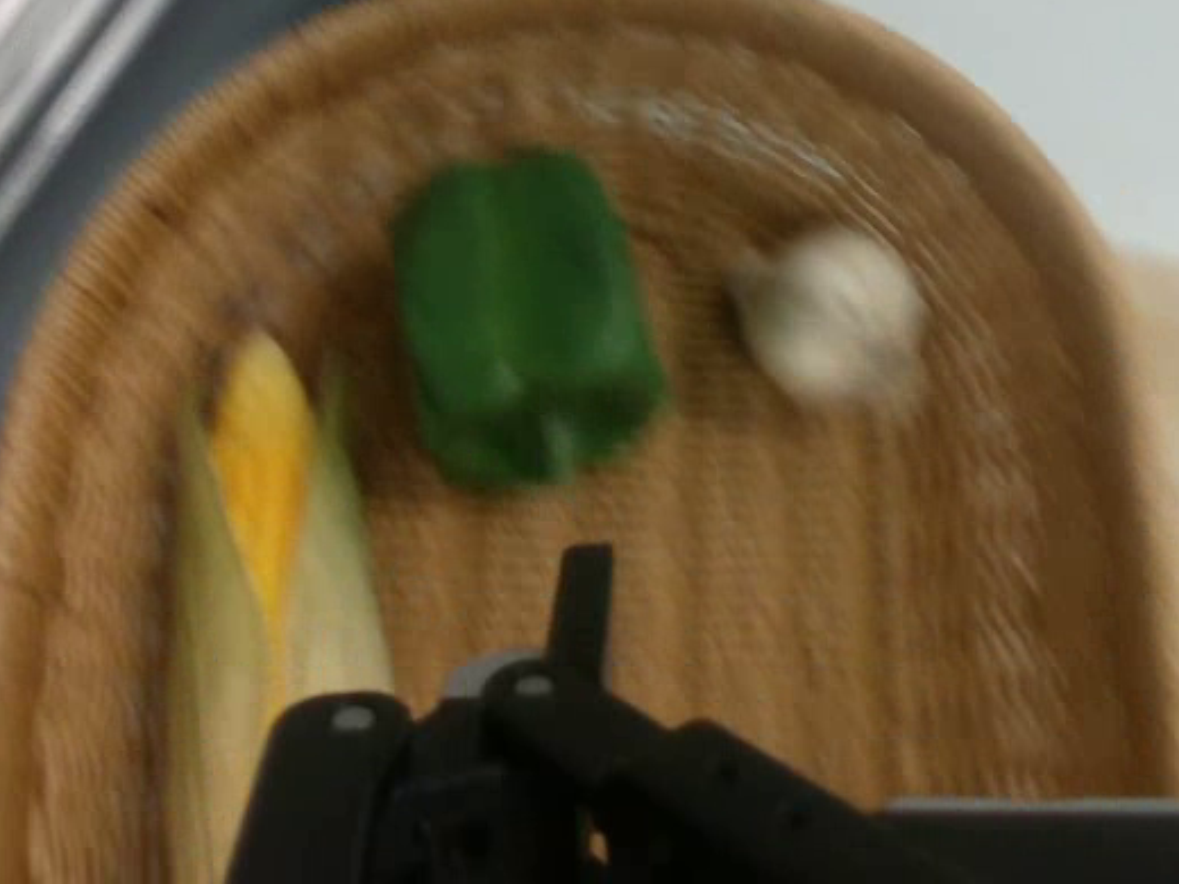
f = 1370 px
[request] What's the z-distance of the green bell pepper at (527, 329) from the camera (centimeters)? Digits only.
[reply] 32.9
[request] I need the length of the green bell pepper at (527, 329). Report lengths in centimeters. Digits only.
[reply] 8.4
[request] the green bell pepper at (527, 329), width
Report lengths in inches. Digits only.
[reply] 2.2
